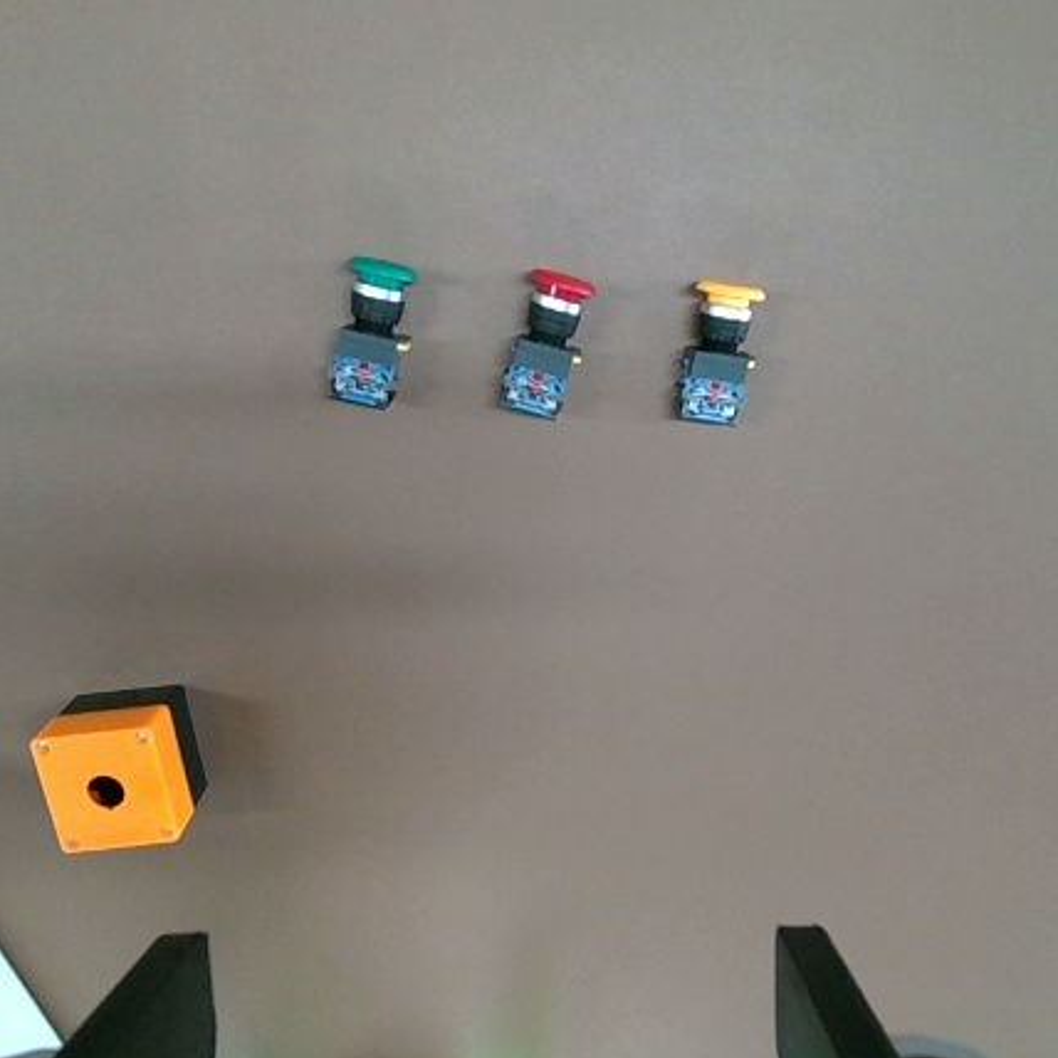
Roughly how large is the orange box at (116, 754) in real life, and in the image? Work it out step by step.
Actual size ~ 9.8 cm
Edge pixels: (104, 694), (134, 846)
Size in pixels = sqrt((134 - 104)**2 + (846 - 694)**2) = 155 px
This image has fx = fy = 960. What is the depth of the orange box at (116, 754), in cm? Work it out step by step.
Distance from the camera = focal length * actual size / size in pixels = 960 * 9.8 / 155 = 60.7 cm
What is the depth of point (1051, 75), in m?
0.524
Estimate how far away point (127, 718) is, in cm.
57.0
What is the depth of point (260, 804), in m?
0.642
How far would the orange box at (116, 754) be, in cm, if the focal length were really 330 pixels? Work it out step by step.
Distance from the camera = focal length * actual size / size in pixels = 330 * 9.8 / 155 = 20.9 cm
